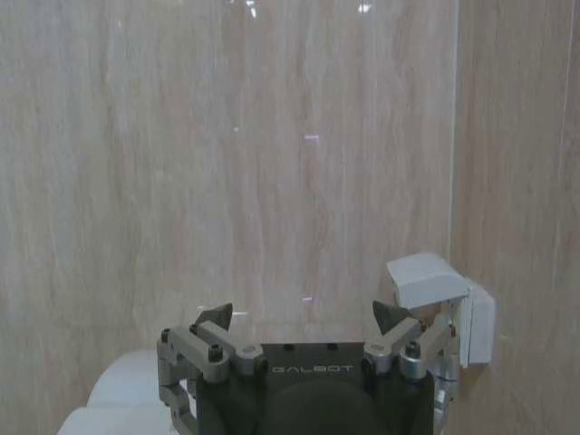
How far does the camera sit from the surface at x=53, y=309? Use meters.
Depth: 0.654 meters.
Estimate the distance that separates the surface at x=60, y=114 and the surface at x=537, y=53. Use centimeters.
~84.3 centimeters
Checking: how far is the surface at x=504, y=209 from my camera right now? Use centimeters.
Estimated at 44.7 centimeters.
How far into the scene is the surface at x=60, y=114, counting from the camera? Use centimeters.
61.0 centimeters or so.
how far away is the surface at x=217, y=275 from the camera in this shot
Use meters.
The depth is 0.633 meters.
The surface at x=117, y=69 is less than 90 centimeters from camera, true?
yes
